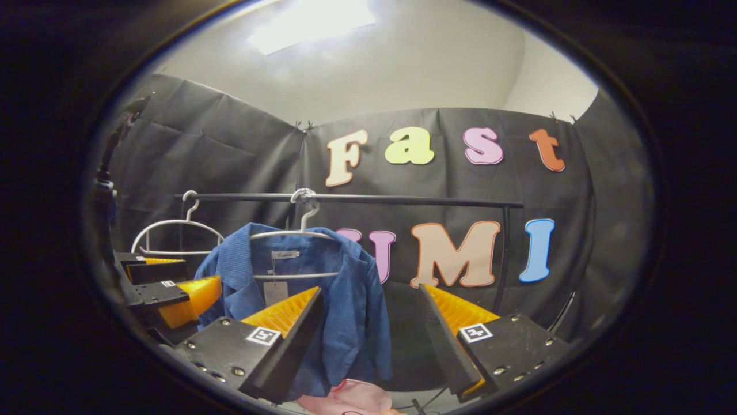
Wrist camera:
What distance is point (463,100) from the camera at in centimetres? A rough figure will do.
94
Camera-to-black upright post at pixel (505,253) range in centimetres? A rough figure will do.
35
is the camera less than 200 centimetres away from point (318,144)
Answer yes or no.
Yes
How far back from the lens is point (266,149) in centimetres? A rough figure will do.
91
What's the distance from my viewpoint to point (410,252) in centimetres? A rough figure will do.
72
